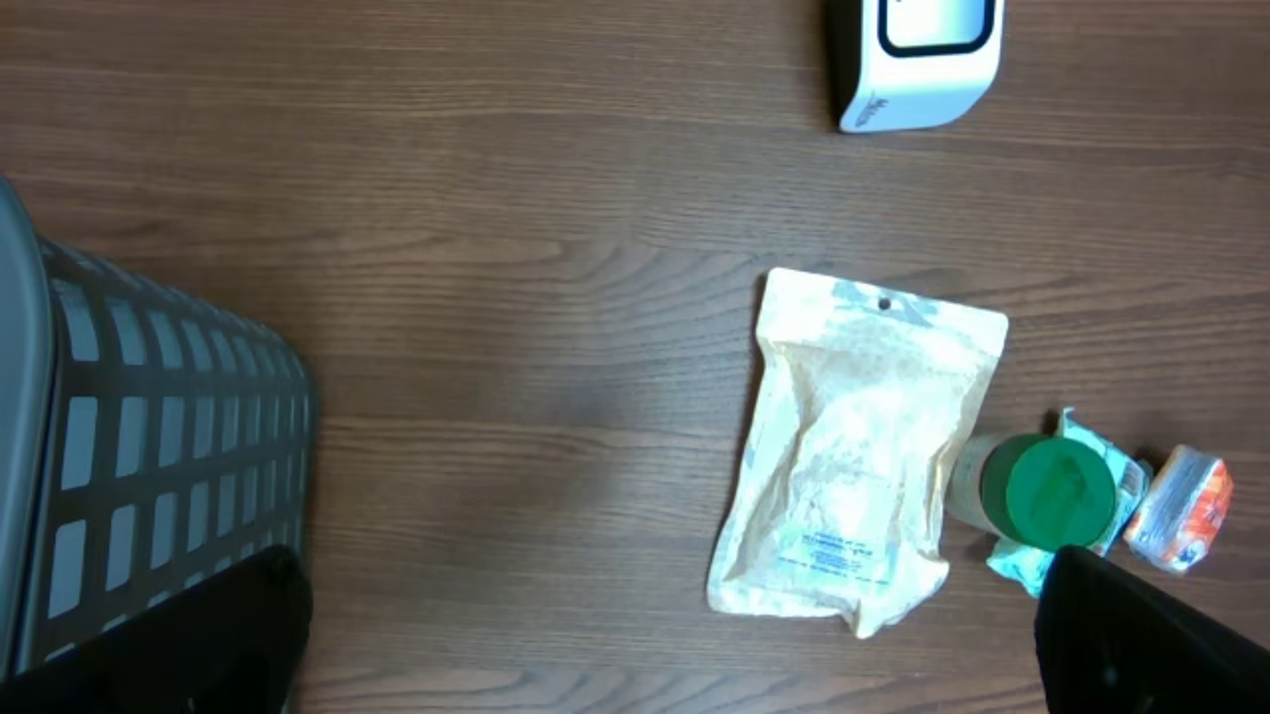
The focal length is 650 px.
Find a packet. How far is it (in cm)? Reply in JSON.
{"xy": [880, 356], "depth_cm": 41.9}
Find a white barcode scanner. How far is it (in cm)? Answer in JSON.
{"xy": [915, 48], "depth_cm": 38.5}
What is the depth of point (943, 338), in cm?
41.8
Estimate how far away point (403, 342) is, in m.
0.422
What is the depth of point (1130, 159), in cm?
46.1
